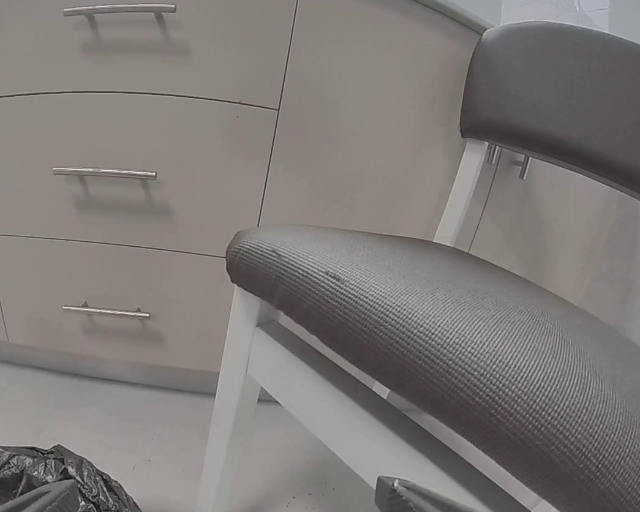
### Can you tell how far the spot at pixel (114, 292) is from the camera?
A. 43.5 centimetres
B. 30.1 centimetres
A

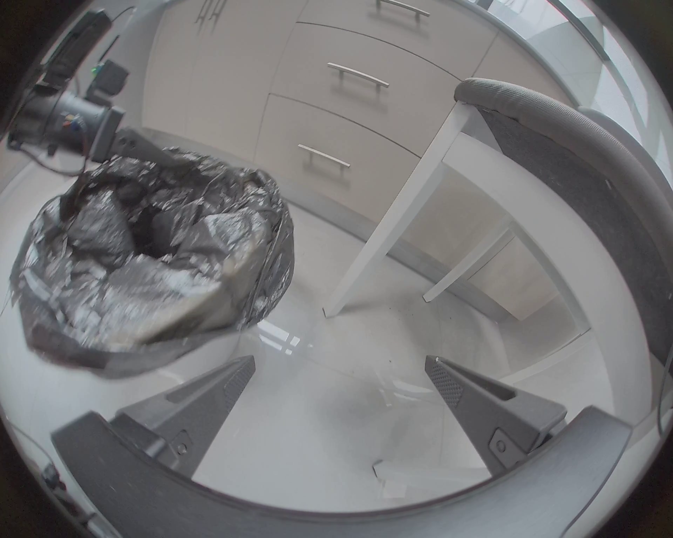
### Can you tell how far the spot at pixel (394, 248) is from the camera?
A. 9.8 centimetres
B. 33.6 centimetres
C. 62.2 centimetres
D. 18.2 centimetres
C

